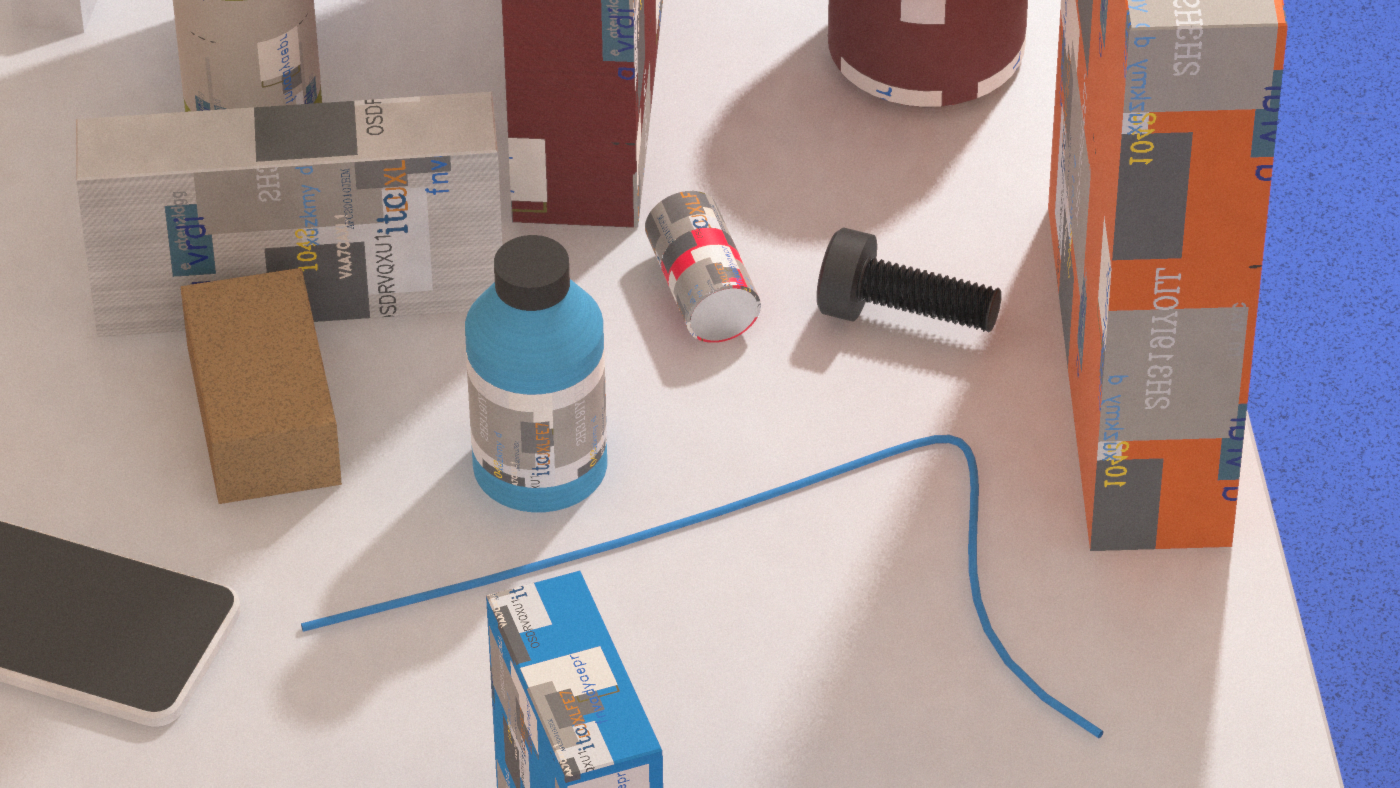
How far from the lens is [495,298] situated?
1.964m

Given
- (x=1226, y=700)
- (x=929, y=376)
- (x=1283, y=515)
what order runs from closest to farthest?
1. (x=1226, y=700)
2. (x=929, y=376)
3. (x=1283, y=515)

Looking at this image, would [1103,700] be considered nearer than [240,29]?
Yes

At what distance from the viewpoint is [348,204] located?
2.049 metres

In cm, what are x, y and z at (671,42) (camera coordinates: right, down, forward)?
(-1.3, -15.9, 222.0)

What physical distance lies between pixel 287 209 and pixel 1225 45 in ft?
1.446

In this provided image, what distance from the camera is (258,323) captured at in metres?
2.044

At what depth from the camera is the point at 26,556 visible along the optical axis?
6.543ft

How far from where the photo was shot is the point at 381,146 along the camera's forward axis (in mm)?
2037

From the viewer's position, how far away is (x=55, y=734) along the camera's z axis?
6.363ft

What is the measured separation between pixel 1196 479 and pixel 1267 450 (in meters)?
0.904

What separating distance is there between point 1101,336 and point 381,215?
12.60 inches

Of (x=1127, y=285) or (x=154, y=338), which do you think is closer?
(x=1127, y=285)

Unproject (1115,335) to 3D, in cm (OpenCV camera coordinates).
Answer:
(16.2, -2.3, 191.3)

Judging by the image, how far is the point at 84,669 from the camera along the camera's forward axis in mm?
1952

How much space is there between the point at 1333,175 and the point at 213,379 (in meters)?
1.174

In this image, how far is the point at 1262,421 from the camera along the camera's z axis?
2.884 metres
